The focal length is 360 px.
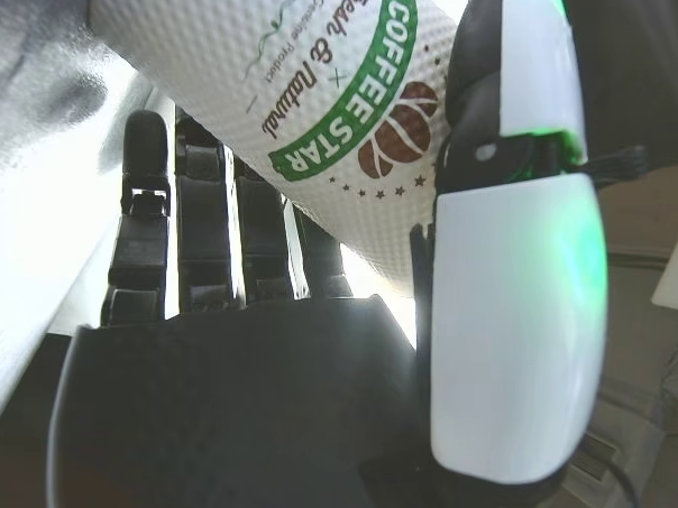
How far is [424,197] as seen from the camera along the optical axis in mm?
97

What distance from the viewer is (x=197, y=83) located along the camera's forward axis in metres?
0.09

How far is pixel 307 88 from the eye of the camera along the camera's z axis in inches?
3.25

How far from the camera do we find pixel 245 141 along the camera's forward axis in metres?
0.09
